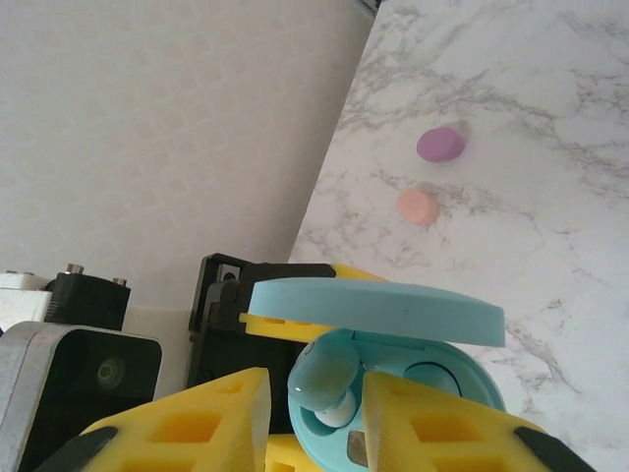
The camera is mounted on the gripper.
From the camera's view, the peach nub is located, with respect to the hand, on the right.
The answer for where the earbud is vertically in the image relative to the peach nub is down.
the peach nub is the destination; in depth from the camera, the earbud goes farther
